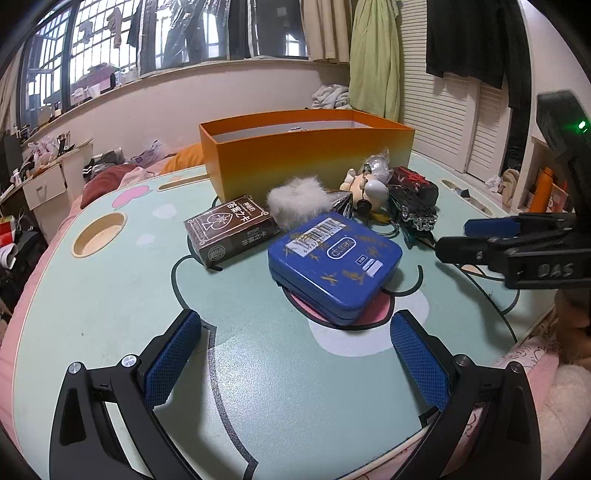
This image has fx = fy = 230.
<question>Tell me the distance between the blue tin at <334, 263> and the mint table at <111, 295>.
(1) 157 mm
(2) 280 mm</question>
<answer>(1) 157 mm</answer>
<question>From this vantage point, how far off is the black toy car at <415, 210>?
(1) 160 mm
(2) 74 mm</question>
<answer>(1) 160 mm</answer>
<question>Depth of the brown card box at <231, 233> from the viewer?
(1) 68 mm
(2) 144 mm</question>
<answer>(2) 144 mm</answer>
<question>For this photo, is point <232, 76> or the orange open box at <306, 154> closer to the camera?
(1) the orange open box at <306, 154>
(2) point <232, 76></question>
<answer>(1) the orange open box at <306, 154></answer>
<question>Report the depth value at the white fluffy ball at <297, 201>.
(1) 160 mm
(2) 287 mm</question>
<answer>(1) 160 mm</answer>
